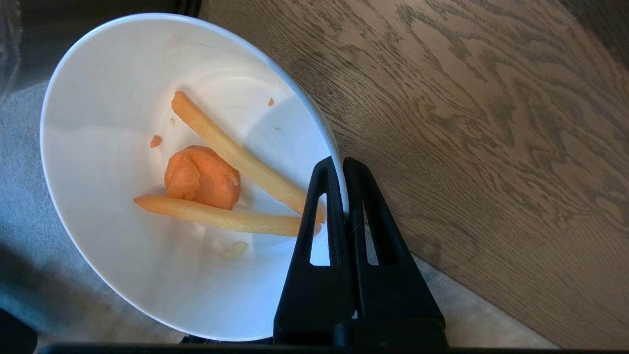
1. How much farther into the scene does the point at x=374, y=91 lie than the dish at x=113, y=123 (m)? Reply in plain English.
by 0.332 m
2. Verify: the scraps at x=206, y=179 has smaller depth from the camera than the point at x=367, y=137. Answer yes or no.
Yes.
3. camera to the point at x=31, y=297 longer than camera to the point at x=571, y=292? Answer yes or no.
Yes.
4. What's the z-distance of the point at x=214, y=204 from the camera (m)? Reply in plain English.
I'd estimate 0.152 m.
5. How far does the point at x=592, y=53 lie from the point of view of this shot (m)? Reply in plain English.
I'd estimate 0.408 m.
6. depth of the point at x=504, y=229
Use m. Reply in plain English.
I'd estimate 0.576 m.
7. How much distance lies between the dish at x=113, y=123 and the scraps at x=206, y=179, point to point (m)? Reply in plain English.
Looks like 0.044 m.
